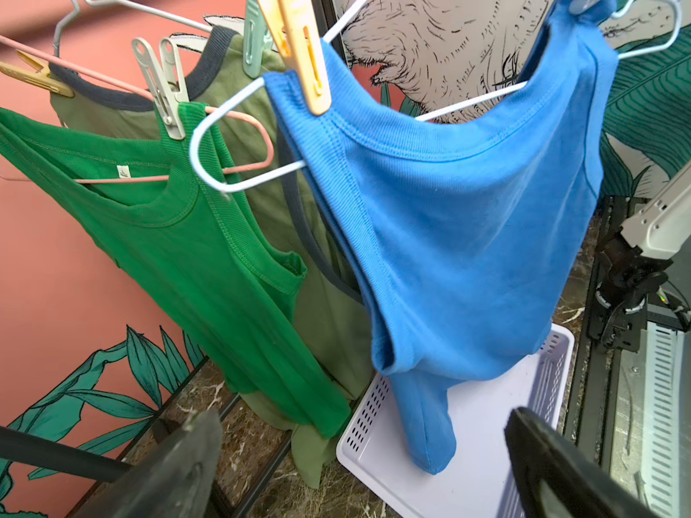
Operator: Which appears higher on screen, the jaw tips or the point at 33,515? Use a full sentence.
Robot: The jaw tips are higher in the frame.
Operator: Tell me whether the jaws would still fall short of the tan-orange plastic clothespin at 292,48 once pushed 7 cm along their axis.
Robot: Yes.
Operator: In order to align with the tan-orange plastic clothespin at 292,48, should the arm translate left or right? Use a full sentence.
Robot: Aligning the TCP with the tan-orange plastic clothespin at 292,48 requires a shift to the left.
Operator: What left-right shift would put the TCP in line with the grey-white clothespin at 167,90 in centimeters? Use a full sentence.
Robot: Lining my fingers up with the grey-white clothespin at 167,90 takes a sideways move of 12.0 cm to the left.
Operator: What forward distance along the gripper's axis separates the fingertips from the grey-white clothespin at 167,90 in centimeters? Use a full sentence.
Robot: Along the tool axis, the grey-white clothespin at 167,90 sits beyond the tool tip by 14.6 cm.
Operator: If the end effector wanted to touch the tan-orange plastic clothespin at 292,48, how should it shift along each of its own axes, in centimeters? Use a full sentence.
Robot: Measured from the fingertips in the gripper frame, the tan-orange plastic clothespin at 292,48 lies 3.1 cm to the left, 10.6 cm up and 10.0 cm forward.
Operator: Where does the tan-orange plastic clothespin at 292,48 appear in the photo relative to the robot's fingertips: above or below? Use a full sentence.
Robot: The tan-orange plastic clothespin at 292,48 appears above the robot's fingertips in the photo.
